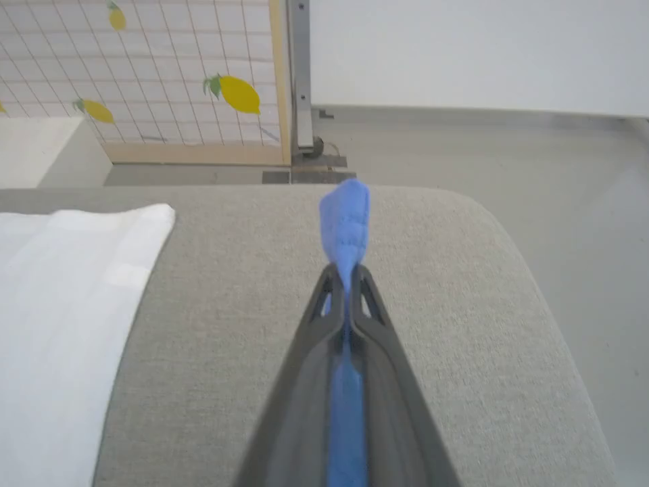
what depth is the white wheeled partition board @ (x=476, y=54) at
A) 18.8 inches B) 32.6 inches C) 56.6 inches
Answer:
B) 32.6 inches
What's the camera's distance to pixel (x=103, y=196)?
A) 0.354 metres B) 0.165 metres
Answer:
A) 0.354 metres
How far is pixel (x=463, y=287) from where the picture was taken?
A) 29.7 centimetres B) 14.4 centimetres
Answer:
A) 29.7 centimetres
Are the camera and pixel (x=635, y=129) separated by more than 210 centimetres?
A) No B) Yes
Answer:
A) No
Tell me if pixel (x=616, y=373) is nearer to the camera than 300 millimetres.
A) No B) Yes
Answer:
A) No
